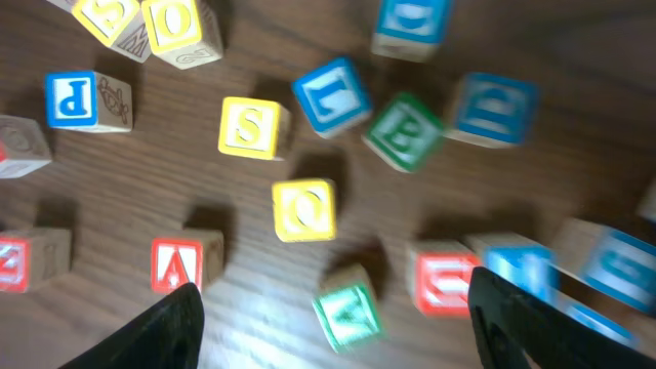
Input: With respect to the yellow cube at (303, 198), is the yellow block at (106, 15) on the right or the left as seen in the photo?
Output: Left
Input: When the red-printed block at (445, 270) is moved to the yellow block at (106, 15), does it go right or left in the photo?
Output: Left
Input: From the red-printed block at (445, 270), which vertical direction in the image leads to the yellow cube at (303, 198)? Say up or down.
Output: Up
